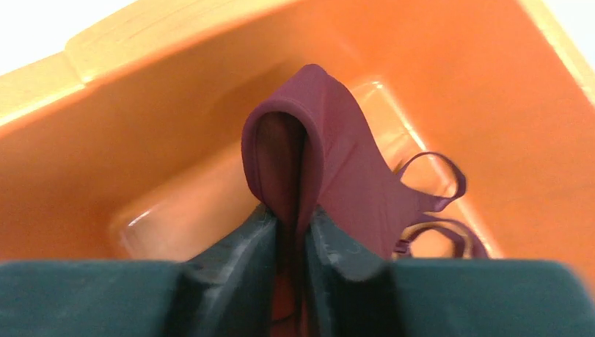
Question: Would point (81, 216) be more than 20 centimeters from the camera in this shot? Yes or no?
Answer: no

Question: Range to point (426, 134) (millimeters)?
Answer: 235 millimeters

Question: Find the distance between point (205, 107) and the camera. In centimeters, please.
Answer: 14.8 centimeters

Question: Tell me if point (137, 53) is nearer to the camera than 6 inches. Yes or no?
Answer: yes

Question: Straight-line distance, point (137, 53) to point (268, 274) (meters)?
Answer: 0.082 meters

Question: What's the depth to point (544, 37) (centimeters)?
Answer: 15.7 centimeters

